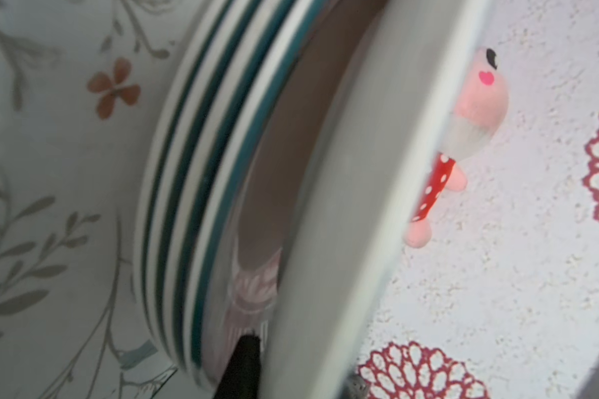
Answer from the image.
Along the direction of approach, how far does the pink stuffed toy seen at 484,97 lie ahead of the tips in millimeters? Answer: Approx. 223 mm
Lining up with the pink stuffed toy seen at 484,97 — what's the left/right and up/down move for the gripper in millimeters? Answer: Right 178 mm and up 2 mm
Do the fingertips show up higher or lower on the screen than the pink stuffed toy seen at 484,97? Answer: Lower
